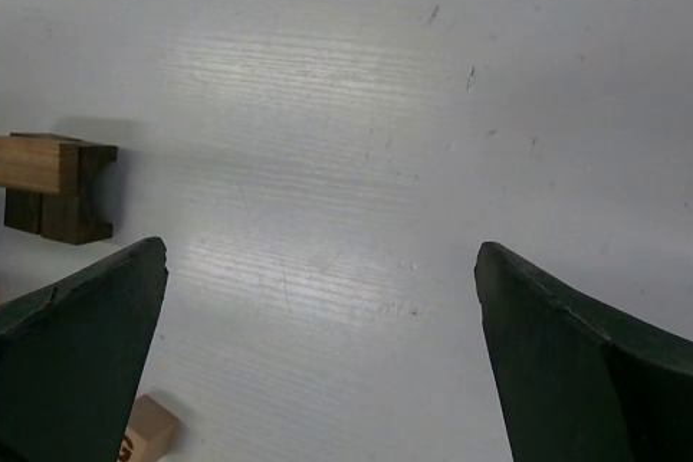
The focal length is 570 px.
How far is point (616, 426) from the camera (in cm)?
7.3
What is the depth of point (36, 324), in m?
0.089
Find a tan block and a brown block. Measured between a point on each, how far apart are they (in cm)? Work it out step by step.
Tan block: at (35, 164), depth ≈ 31.8 cm
Brown block: at (153, 426), depth ≈ 33.8 cm
Difference across the image ≈ 16.8 cm
Depth difference = 33.8 - 31.8 = 2.0 cm
Total distance = √(difference across the image² + depth difference²) = √(16.8² + 2.0²) = 16.9 cm
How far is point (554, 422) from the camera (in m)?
0.094
